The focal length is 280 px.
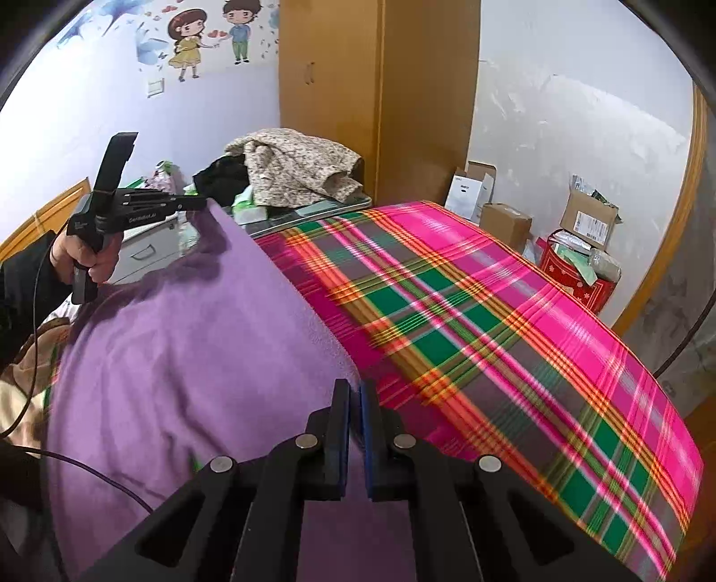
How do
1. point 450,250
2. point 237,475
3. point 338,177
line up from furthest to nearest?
point 338,177 → point 450,250 → point 237,475

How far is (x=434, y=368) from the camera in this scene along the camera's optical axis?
240 millimetres

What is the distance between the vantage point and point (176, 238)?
88.1 cm

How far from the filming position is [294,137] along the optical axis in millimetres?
729

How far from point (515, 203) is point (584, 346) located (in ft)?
3.22

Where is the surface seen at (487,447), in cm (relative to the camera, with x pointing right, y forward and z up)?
(10.7, 18.5, -10.7)

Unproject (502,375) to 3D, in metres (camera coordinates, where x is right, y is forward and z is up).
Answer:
(0.142, 0.233, -0.059)

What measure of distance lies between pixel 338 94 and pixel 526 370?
3.447 feet

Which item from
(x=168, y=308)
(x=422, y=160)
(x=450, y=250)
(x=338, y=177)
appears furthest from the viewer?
(x=422, y=160)

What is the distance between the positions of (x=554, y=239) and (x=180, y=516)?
1.06m

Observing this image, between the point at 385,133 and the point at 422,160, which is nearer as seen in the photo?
the point at 385,133

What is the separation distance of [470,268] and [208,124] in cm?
144.4

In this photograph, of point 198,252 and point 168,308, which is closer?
point 168,308

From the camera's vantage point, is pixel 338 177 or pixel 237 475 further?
pixel 338 177

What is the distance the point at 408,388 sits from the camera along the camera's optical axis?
22.7 centimetres

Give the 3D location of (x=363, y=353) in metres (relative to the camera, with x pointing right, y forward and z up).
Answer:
(0.008, 0.252, -0.036)

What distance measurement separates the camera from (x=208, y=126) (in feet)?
3.32

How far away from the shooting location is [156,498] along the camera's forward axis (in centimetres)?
12.6

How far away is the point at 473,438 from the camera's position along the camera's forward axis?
19.1 cm

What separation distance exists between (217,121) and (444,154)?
44.88 inches

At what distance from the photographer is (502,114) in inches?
31.79

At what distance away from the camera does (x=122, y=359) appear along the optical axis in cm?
21.9

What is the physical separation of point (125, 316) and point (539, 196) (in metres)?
1.31
